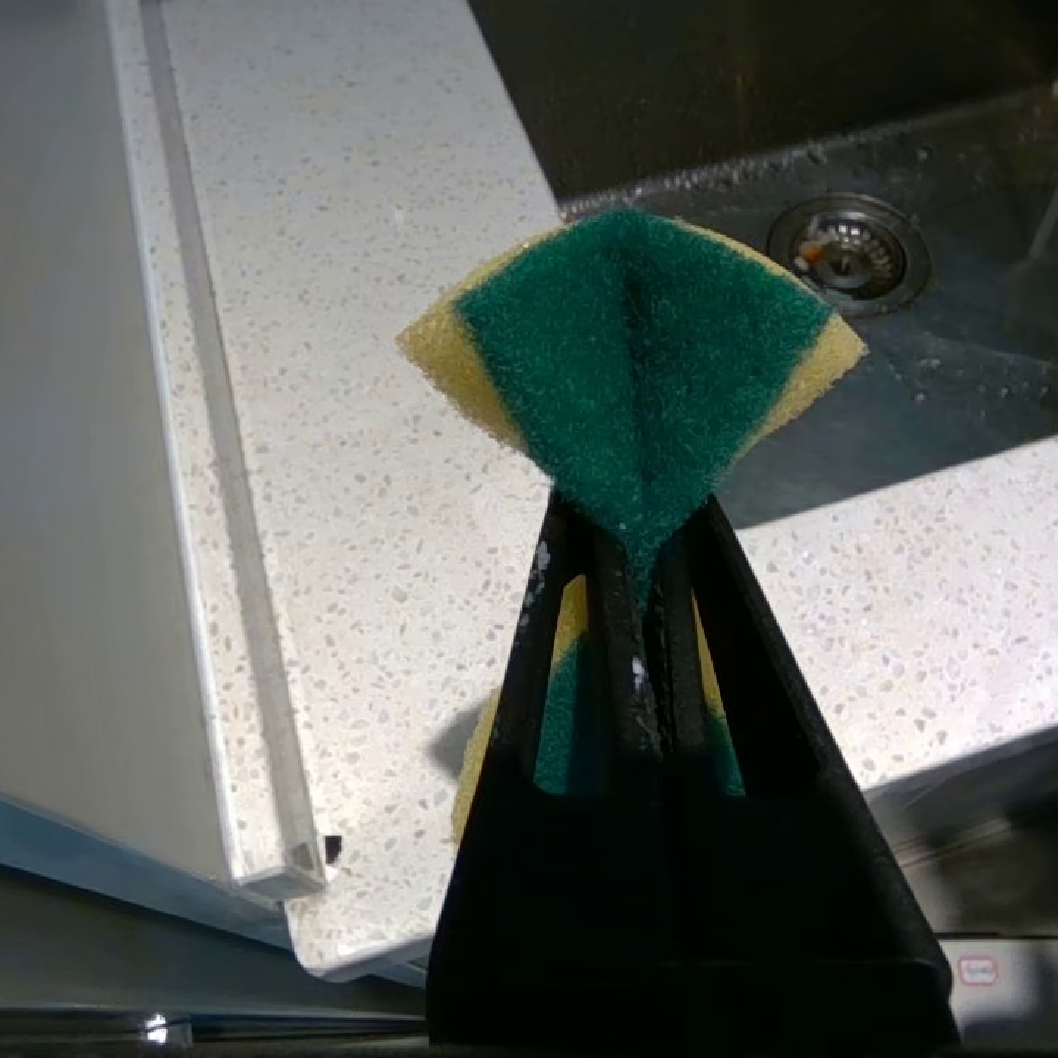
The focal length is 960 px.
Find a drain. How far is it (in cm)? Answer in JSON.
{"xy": [848, 244], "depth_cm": 70.9}
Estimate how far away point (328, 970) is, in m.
0.29
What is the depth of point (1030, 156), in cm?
74.9
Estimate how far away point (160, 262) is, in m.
0.36
